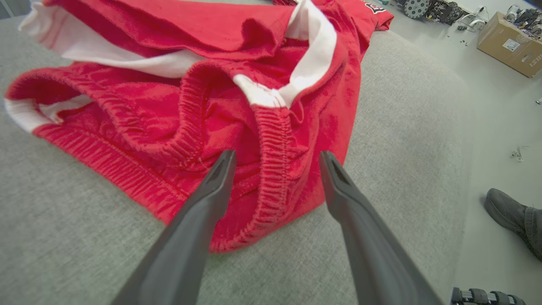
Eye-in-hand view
Q1. Report the depth value at point 396,118.
A1. Approx. 22.8 centimetres

Q2. How far into the scene is point 300,67, counting from the camera?
A2. Approx. 12.2 centimetres

Q3. Point 226,119 or point 228,186: which one is farther away from the camera?
A3. Point 226,119

